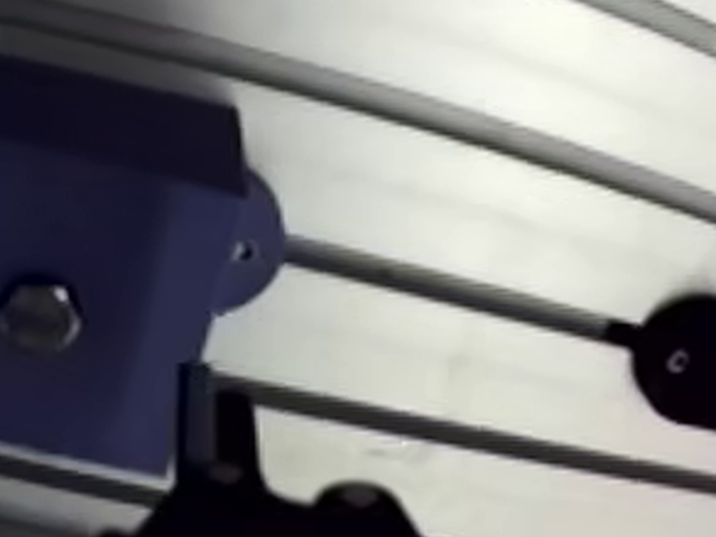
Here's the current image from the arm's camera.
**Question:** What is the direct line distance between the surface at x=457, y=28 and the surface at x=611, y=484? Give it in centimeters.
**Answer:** Best guess: 17.6 cm.

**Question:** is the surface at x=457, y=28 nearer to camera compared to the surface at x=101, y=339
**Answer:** no

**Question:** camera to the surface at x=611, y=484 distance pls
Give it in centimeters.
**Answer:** I'd say 33.2 cm.

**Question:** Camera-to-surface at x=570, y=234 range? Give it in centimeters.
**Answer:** The camera is 28.5 cm from the surface at x=570, y=234.

